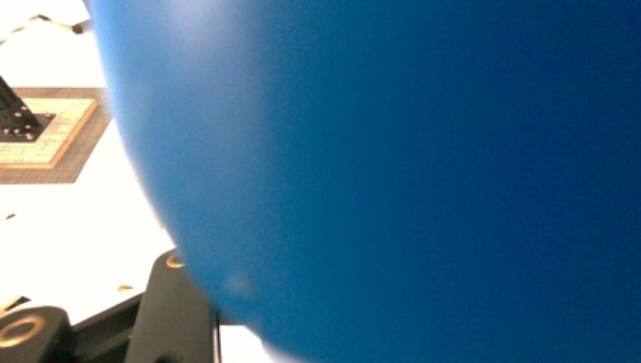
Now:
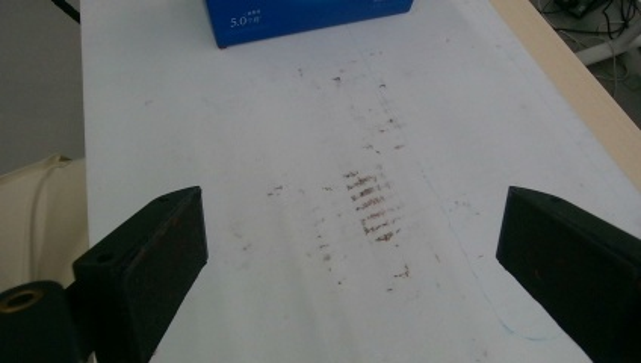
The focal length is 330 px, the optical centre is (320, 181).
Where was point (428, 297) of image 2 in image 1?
out of view
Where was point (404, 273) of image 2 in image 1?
out of view
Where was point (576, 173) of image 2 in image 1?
out of view
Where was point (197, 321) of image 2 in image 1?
out of view
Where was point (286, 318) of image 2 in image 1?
out of view
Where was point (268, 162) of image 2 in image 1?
out of view
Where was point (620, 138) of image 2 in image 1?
out of view
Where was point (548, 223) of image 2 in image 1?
on the gripper
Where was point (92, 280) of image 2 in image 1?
on the gripper
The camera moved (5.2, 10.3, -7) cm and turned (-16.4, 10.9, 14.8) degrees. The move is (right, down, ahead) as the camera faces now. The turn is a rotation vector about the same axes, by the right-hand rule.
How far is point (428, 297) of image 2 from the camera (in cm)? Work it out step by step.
In image 1: out of view, so can't triangulate
Depth ≈ 27.0 cm
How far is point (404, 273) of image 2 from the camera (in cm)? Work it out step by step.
In image 1: out of view, so can't triangulate
Depth ≈ 27.7 cm
